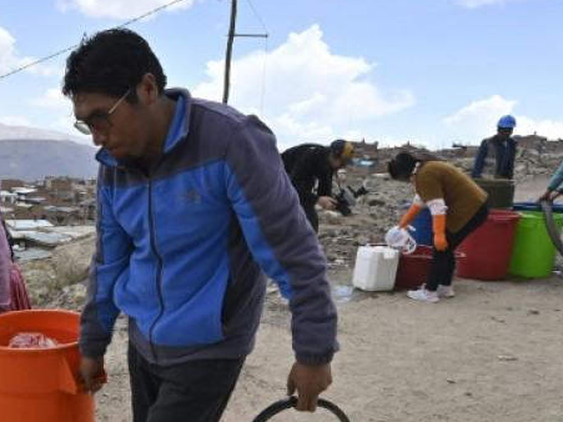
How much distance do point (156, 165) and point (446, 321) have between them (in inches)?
170

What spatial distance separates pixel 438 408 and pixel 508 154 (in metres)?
5.29

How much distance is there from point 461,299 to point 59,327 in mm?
4521

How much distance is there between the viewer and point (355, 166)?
20.8 meters

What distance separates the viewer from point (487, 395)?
3923 millimetres

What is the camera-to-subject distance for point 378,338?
4.84 metres

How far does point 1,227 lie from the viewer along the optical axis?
2.41 meters

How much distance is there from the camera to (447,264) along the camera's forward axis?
5872mm

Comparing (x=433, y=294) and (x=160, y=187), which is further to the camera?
(x=433, y=294)

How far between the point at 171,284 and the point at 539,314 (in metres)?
4.92

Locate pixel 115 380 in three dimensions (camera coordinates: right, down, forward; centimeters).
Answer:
(-118, 118, 391)

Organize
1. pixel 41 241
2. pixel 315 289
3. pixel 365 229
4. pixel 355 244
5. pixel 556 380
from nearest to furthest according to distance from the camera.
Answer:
pixel 315 289 < pixel 556 380 < pixel 355 244 < pixel 365 229 < pixel 41 241

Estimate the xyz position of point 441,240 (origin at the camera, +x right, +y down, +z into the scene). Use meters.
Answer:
(1.45, 0.26, 5.53)

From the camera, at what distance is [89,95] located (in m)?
1.40

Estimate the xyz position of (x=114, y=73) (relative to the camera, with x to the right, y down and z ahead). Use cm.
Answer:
(-43, -35, 137)

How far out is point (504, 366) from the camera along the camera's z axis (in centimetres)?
439

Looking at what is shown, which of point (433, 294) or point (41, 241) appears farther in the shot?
point (41, 241)

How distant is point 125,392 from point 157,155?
8.76 ft

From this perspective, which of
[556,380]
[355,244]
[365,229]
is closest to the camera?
[556,380]

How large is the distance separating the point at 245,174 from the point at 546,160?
22827 mm

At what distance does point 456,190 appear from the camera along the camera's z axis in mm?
5478

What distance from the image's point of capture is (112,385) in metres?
3.83

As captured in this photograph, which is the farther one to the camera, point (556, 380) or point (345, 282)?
point (345, 282)
